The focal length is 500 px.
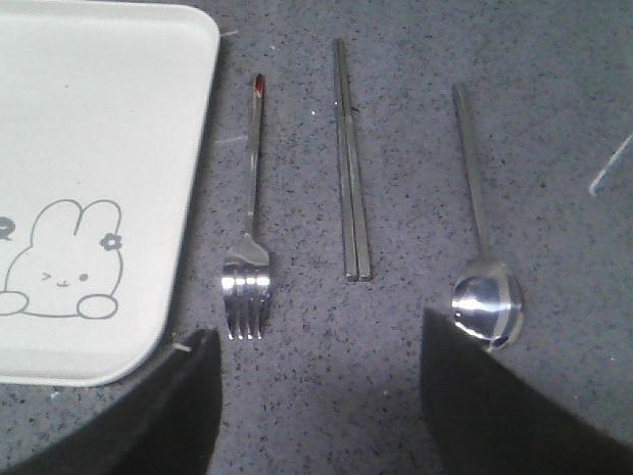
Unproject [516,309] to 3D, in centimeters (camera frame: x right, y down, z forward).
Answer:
(10.4, 3.7, 26.6)

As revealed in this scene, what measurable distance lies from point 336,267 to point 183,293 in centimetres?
8.3

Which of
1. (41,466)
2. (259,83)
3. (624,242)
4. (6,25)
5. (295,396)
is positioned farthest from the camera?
(6,25)

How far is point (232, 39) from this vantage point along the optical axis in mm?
364

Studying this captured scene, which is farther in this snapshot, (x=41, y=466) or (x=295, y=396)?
(x=295, y=396)

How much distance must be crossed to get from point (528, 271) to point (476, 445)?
0.699 ft

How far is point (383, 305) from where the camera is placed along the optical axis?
10.48 inches

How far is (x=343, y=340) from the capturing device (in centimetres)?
25.7

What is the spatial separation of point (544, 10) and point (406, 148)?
17.8 centimetres

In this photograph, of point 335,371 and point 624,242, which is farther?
point 624,242

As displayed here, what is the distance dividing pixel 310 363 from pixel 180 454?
0.169 m

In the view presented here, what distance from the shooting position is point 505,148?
318 mm

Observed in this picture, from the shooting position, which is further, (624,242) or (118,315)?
(624,242)

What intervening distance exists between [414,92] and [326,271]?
147mm

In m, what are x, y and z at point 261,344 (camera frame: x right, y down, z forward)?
(-0.028, 0.054, 0.255)

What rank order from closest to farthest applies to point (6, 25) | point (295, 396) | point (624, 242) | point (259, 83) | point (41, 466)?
point (41, 466) < point (295, 396) < point (624, 242) < point (259, 83) < point (6, 25)

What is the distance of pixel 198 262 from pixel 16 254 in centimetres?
9.9

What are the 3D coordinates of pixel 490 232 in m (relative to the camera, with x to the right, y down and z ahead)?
(0.099, -0.003, 0.289)

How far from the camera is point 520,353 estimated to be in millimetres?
255

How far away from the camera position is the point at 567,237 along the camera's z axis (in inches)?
11.33

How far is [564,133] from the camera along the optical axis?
325 mm

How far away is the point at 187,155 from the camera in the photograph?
310 millimetres

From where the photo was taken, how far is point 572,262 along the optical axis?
28.0cm
